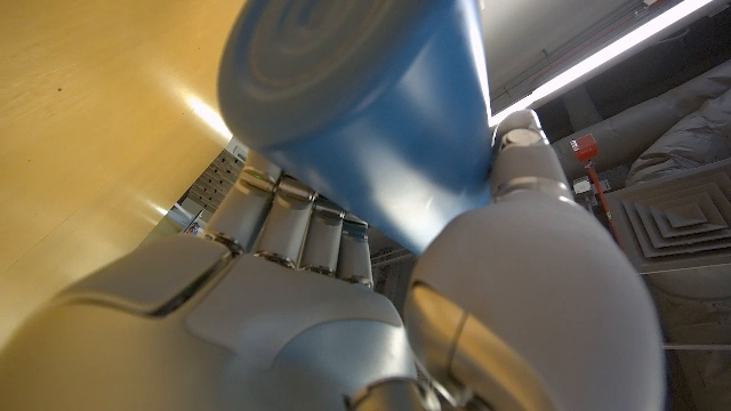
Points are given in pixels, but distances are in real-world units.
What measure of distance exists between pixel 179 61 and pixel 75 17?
0.673ft

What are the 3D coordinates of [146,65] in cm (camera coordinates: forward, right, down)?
(32.9, -27.9, -17.6)

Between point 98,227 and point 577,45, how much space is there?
187.22 inches

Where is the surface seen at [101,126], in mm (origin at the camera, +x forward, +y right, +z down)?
(328, -336, -103)

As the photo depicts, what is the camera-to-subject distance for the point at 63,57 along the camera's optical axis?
221 millimetres

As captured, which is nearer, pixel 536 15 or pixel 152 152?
pixel 152 152

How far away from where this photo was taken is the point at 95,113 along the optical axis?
301 millimetres

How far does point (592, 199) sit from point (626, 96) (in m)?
2.20

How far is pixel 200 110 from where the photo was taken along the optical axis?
2.101 ft

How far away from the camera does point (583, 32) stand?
3.18 m

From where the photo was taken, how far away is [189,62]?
16.66 inches

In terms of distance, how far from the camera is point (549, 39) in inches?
130.65

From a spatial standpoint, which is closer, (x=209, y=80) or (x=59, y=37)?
(x=59, y=37)

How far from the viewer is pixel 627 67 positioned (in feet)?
10.37

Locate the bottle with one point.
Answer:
(366, 127)

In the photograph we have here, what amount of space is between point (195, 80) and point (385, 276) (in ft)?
12.38

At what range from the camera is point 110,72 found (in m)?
0.28

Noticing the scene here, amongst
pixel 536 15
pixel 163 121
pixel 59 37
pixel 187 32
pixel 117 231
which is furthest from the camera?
pixel 536 15
